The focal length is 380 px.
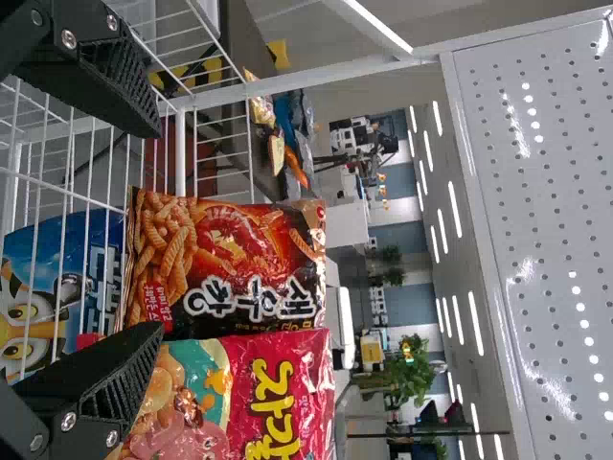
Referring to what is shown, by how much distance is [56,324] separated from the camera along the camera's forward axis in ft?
1.237

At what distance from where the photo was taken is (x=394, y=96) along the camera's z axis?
2342 mm

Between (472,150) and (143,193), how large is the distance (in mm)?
353

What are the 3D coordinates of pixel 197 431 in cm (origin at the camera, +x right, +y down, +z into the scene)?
(-9.1, 16.5, 30.3)

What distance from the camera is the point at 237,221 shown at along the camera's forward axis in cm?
38.4

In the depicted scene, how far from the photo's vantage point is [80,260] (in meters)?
0.407

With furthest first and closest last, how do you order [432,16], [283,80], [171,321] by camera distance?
[432,16], [283,80], [171,321]

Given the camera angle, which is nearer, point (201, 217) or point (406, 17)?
point (201, 217)

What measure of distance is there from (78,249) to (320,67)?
0.355 metres

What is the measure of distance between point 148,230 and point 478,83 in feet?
1.280

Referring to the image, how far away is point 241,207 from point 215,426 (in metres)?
0.205

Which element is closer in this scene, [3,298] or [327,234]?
[3,298]

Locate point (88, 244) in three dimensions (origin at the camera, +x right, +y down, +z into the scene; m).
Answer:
(-0.245, 0.019, 0.413)

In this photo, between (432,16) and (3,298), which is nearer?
(3,298)

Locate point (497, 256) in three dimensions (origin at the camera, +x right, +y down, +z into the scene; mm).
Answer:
(190, 29, 382)

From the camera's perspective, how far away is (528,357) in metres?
0.359

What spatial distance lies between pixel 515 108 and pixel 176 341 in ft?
1.382

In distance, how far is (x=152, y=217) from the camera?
37.4cm

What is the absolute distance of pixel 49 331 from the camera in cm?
38.9

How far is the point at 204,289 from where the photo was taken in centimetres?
36.2

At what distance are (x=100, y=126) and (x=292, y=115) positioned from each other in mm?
1173

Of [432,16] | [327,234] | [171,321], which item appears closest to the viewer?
[171,321]

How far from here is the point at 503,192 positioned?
39.4 cm
